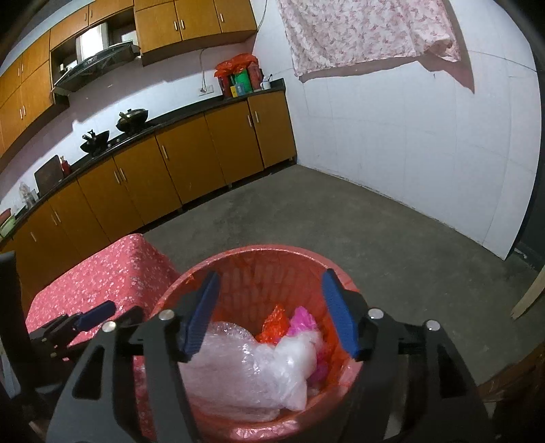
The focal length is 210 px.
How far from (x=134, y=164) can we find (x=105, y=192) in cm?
33.1

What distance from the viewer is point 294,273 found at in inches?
12.49

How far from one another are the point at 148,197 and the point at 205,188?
0.495 metres

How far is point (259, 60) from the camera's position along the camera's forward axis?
1650mm

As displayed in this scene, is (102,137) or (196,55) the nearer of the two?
(102,137)

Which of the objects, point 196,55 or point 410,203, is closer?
point 410,203

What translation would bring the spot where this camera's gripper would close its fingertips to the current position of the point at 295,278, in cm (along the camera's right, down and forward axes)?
(3.8, 5.2, 19.2)

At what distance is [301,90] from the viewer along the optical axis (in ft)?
4.603

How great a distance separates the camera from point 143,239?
0.492 meters

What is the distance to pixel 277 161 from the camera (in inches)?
73.94

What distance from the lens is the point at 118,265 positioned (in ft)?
1.183

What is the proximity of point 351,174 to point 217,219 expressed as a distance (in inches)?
40.18

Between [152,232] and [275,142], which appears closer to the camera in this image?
[152,232]

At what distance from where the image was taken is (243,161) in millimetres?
1733

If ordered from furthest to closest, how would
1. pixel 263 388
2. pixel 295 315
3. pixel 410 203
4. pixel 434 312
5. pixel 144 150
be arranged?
pixel 144 150 → pixel 410 203 → pixel 434 312 → pixel 295 315 → pixel 263 388

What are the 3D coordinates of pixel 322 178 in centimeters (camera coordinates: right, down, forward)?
(41.2, -36.0, 162.7)

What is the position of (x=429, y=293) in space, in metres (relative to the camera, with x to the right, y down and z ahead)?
(0.620, 0.277, 0.615)

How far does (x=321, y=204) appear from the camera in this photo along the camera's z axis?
52.06 inches

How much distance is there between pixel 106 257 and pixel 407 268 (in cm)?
106.6

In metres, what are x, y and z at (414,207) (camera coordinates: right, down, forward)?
(0.855, -0.092, 1.040)

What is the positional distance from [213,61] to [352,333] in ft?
7.857

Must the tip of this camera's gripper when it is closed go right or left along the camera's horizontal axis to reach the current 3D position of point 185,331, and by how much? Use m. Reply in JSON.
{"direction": "left", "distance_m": 0.038}

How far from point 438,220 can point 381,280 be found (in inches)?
22.64

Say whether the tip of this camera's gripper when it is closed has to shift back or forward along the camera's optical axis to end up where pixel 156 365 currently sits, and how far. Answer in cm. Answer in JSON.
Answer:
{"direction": "back", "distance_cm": 8.0}

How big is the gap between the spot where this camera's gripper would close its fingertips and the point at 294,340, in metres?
0.131

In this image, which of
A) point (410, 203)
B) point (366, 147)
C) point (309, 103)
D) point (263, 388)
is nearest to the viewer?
point (263, 388)

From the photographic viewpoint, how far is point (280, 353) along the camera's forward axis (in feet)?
0.661
